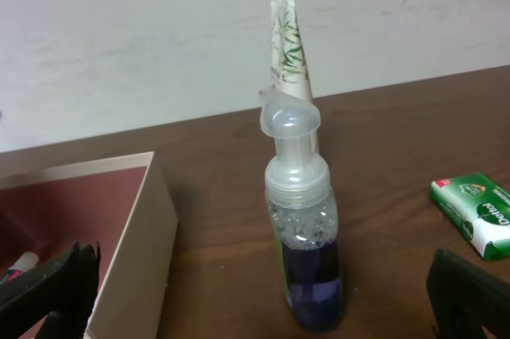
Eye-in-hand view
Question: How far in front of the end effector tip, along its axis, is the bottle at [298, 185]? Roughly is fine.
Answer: 0.10 m

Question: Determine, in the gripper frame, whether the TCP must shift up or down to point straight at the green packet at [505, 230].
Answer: Down

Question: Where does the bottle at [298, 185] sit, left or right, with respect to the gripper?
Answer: Right

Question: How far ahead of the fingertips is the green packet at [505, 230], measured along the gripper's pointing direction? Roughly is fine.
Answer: 0.15 m

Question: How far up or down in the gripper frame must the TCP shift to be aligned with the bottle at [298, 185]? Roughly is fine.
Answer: 0.03 m down

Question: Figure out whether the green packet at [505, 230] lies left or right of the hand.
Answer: Right

